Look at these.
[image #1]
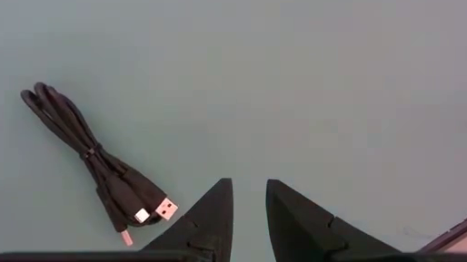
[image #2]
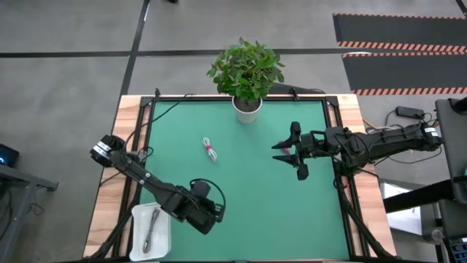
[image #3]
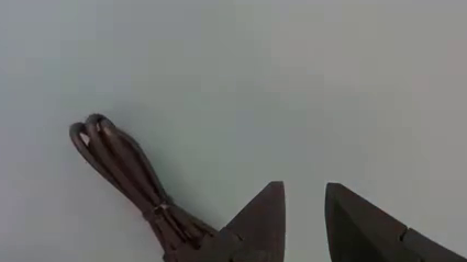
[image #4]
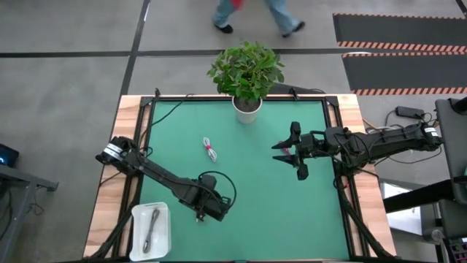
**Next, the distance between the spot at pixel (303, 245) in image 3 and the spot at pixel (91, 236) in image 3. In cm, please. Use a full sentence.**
distance from the spot at pixel (303, 245) in image 3 to the spot at pixel (91, 236) in image 3 is roughly 11.3 cm

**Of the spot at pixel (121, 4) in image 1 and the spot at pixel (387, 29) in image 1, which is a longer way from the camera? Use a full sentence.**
Of the spot at pixel (121, 4) in image 1 and the spot at pixel (387, 29) in image 1, the one farther from the camera is the spot at pixel (387, 29) in image 1.

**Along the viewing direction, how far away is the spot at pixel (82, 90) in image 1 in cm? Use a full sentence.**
The camera sees the spot at pixel (82, 90) in image 1 at a depth of 19.4 cm.

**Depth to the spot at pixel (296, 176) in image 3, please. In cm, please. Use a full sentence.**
In camera coordinates, the spot at pixel (296, 176) in image 3 has a depth of 19.1 cm.

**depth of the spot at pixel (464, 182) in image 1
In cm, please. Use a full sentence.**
Judging by eye, the spot at pixel (464, 182) in image 1 is 34.2 cm from the camera.

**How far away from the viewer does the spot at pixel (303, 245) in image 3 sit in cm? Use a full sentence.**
Measured from the camera, the spot at pixel (303, 245) in image 3 is 19.9 cm away.

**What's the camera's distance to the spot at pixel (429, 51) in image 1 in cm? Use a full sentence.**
The estimated depth of the spot at pixel (429, 51) in image 1 from the camera is 30.6 cm.

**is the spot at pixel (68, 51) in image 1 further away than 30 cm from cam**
No

